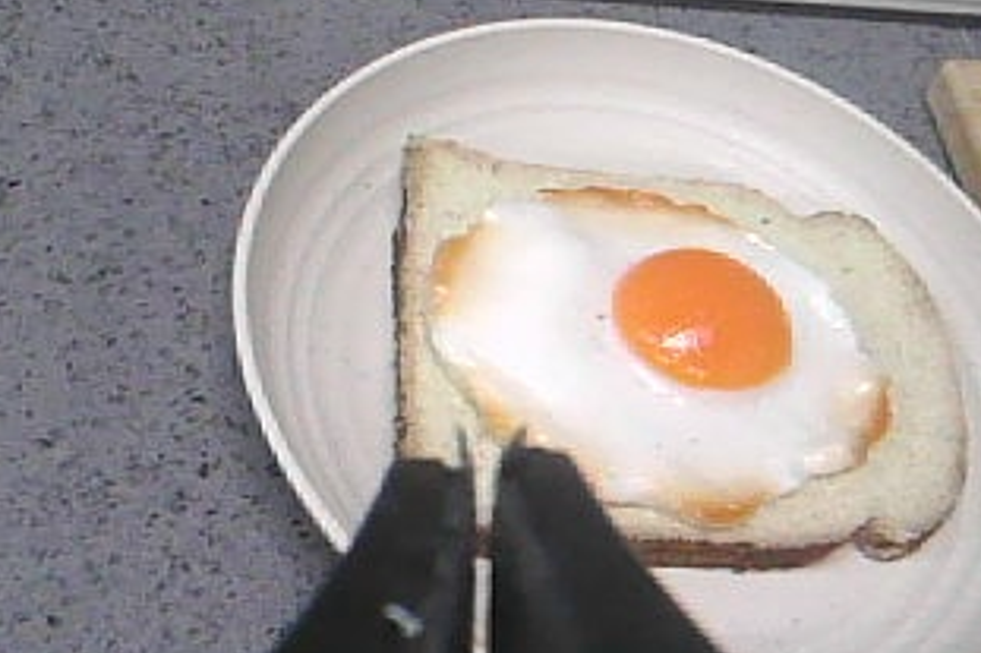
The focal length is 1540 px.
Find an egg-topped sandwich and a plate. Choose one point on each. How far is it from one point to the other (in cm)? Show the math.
Egg-topped sandwich: at (723, 351), depth ≈ 34.6 cm
Plate: at (859, 645), depth ≈ 32.9 cm
Offset in the image plane ≈ 6.6 cm
Depth offset = 34.6 - 32.9 = 1.7 cm
Distance = √(offset in the image plane² + depth offset²) = √(6.6² + 1.7²) = 6.8 cm
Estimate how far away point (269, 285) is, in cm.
34.4
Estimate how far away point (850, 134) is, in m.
0.409
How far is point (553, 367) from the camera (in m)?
0.335
